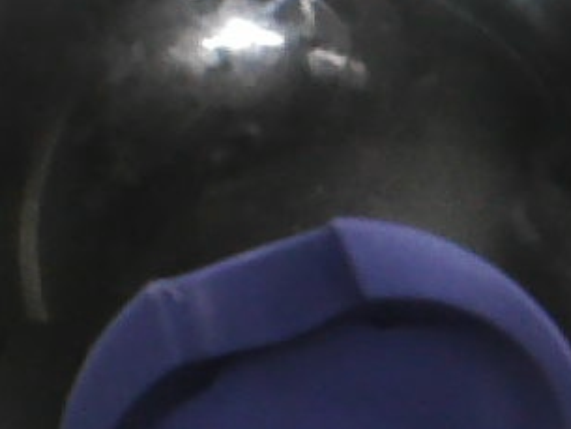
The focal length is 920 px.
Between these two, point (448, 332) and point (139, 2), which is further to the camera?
point (139, 2)

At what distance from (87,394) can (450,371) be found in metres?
0.034

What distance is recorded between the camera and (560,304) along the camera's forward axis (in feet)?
0.486

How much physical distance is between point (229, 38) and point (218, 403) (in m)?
0.075

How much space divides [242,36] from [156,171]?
2.6 centimetres

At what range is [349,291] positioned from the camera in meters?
0.084

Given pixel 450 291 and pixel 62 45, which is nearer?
pixel 450 291

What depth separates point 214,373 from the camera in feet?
0.283

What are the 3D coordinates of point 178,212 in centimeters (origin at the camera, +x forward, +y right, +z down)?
(15.0, -1.7, 0.0)

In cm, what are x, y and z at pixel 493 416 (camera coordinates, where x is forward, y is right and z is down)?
(8.6, 2.0, 1.9)

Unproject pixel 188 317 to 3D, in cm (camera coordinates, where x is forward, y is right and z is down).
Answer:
(8.5, -0.9, 0.9)

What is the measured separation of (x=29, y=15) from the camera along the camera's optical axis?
5.83 inches

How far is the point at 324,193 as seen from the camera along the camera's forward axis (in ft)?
0.488

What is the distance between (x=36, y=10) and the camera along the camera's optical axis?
148 mm

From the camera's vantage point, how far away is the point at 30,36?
0.149 m

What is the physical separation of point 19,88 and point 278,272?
81 millimetres

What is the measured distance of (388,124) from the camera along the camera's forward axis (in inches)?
5.82

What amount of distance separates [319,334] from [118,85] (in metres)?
0.076

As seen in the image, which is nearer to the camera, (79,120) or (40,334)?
(40,334)

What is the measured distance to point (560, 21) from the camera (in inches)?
5.63

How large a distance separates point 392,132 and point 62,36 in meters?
0.055
